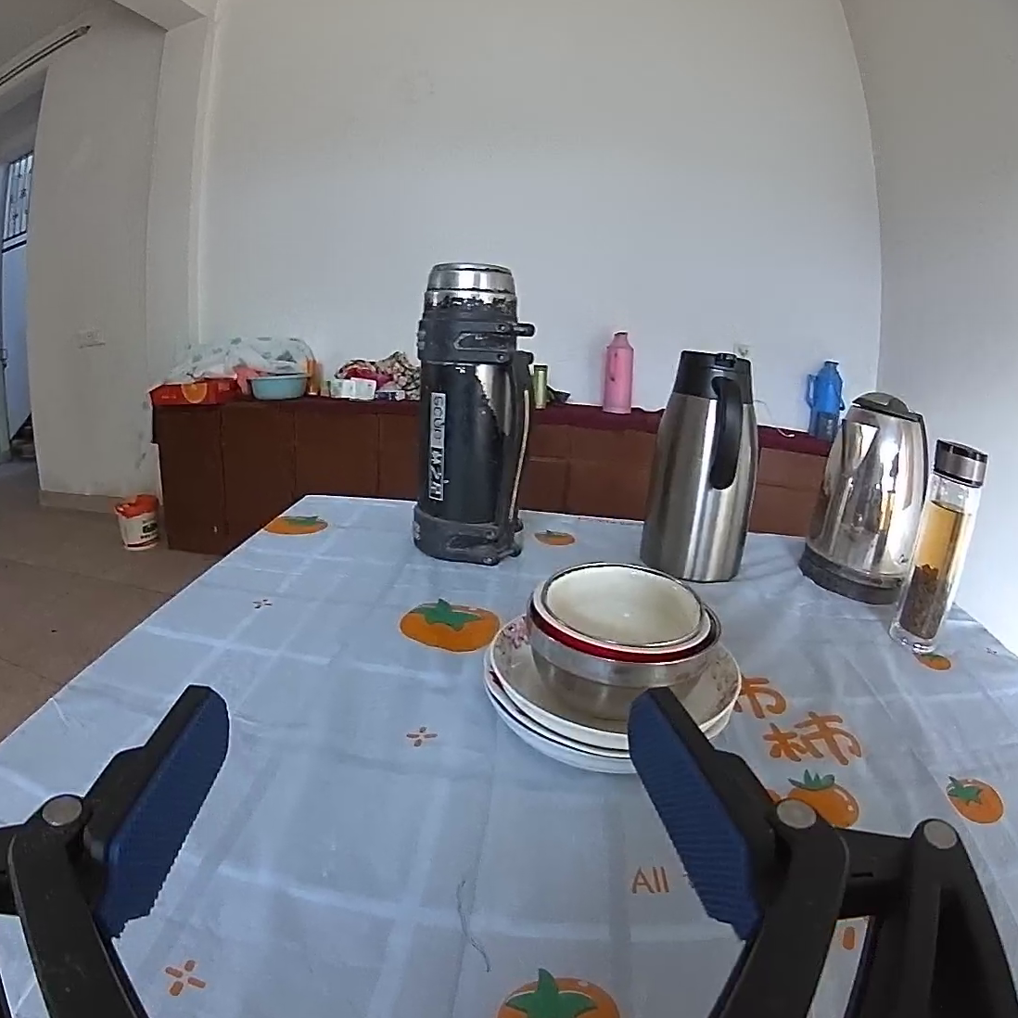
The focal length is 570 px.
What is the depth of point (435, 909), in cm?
23.2
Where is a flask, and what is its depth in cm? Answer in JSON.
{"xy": [473, 418], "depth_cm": 59.8}
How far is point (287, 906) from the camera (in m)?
0.228
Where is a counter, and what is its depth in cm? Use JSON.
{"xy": [327, 826], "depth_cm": 28.3}
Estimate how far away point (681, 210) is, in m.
2.139
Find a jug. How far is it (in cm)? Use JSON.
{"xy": [703, 469], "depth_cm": 57.3}
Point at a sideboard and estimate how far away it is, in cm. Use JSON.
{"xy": [327, 455], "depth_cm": 247.8}
